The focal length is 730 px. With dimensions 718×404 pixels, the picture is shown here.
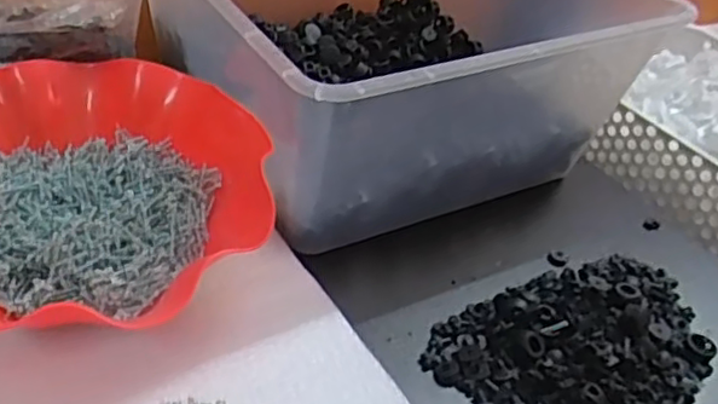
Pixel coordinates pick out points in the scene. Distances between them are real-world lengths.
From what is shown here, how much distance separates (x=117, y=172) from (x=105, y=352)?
0.125 m

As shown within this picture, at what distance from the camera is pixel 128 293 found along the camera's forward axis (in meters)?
0.379

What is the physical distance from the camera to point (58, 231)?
39.7 centimetres

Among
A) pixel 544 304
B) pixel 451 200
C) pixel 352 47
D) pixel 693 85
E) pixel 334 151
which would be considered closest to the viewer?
pixel 334 151

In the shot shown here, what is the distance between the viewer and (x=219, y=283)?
1.385ft

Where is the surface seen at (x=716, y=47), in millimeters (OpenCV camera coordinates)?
(344, -151, 776)

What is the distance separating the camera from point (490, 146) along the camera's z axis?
1.616 ft

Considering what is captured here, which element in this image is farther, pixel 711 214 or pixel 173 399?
pixel 711 214

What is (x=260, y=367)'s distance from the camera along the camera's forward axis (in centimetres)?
38.7

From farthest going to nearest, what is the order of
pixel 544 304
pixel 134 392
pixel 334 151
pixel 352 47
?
pixel 352 47 → pixel 544 304 → pixel 334 151 → pixel 134 392

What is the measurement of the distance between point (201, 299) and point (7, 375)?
0.362ft

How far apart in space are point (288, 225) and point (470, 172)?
12.8 cm

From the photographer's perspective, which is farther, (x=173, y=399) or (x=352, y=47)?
(x=352, y=47)

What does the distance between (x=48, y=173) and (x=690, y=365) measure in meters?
0.391

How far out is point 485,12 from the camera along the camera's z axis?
2.157ft

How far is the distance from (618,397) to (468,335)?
8.1cm

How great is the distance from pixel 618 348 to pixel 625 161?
0.283 meters

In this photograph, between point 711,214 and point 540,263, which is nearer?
point 540,263

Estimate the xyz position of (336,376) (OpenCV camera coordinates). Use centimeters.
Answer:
(-1.3, 9.2, 38.8)

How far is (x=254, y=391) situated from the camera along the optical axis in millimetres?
374

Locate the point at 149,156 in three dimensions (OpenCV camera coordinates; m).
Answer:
(-0.136, -0.029, 0.463)

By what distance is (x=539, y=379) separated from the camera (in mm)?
413

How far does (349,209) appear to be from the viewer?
1.504 ft
